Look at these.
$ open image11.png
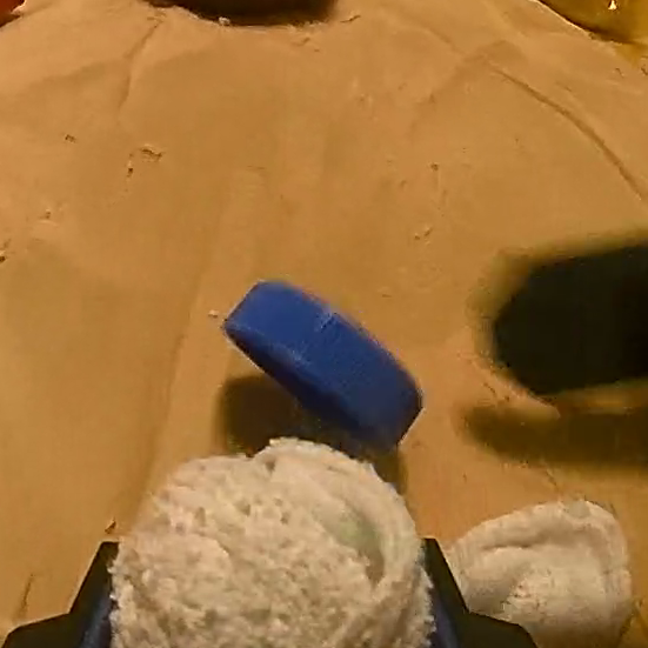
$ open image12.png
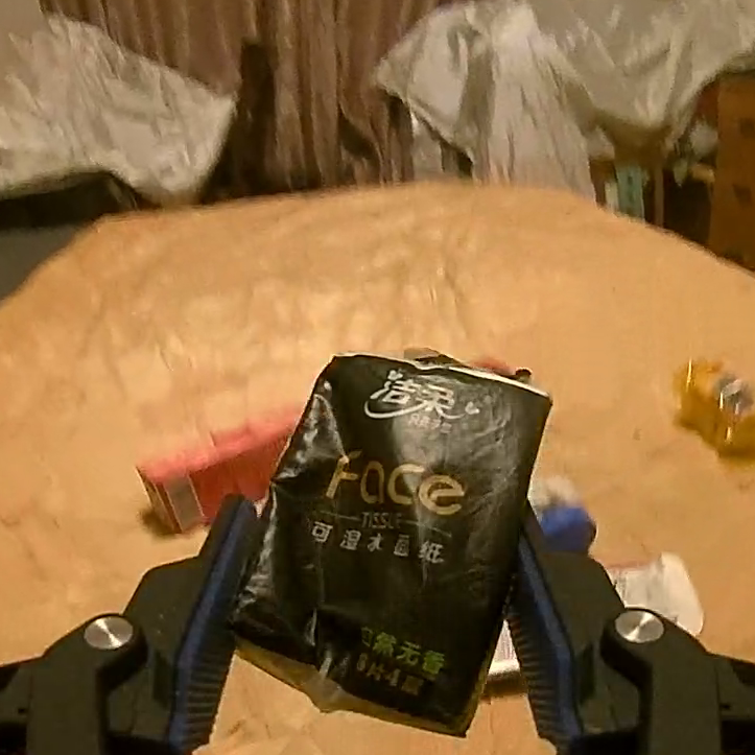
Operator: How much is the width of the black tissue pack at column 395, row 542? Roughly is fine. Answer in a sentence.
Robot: The black tissue pack at column 395, row 542 is roughly 4 cm across.
